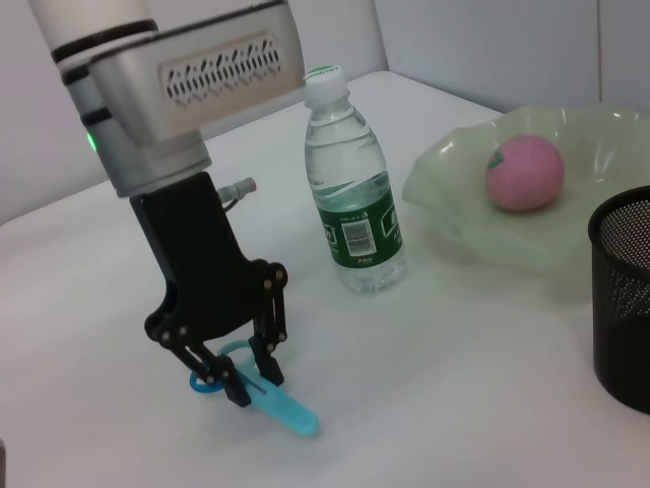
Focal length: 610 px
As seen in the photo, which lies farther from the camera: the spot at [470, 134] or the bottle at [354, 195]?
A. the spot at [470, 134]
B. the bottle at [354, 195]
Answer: A. the spot at [470, 134]
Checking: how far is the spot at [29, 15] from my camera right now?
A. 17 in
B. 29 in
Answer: B. 29 in
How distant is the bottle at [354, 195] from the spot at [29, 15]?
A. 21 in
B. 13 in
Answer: A. 21 in
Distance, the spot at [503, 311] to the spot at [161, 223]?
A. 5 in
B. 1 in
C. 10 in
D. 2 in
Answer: C. 10 in
